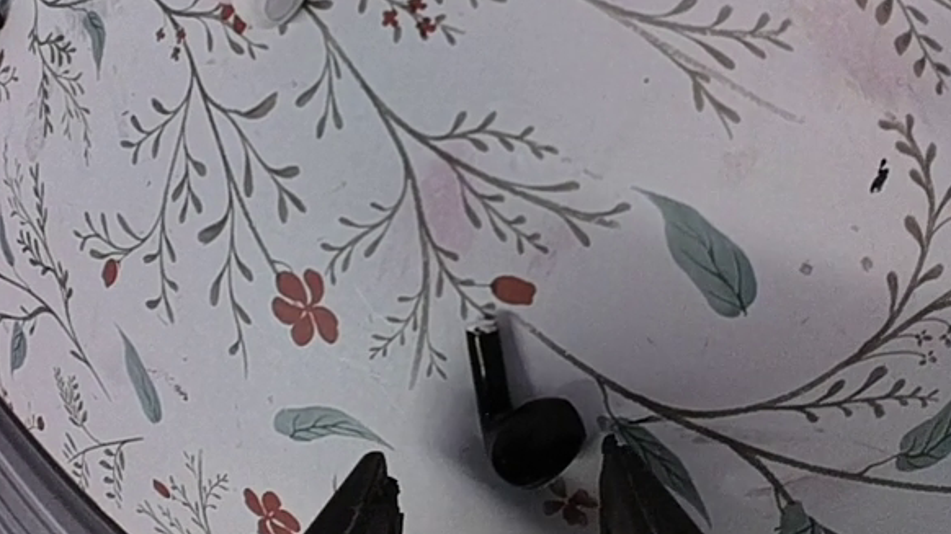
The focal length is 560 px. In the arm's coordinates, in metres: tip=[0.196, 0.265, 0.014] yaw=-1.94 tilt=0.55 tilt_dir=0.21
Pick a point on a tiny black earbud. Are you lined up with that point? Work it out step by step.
Tiny black earbud: pixel (533, 438)
Spot straight below the gripper: (500, 472)
Gap right in the picture ≈ 0.006 m
Gap up in the picture ≈ 0.008 m
Picture right, in the arm's axes = (cos(yaw), sin(yaw)) = (cos(-1.94), sin(-1.94)) = (-0.361, -0.933)
Picture up, in the arm's axes = (-sin(yaw), cos(yaw)) = (0.933, -0.361)
Move = gap right × picture right + gap up × picture up = 0.006 × (-0.361, -0.933) + 0.008 × (0.933, -0.361) = (0.005, -0.008) m
Goal = tip + move = (0.196, 0.265) + (0.005, -0.008) = (0.201, 0.257) m
Length of the move = √(0.005² + (-0.008)²) = 0.009 m
Lined up (within 0.02 m)? 0.009 < 0.02, so yes
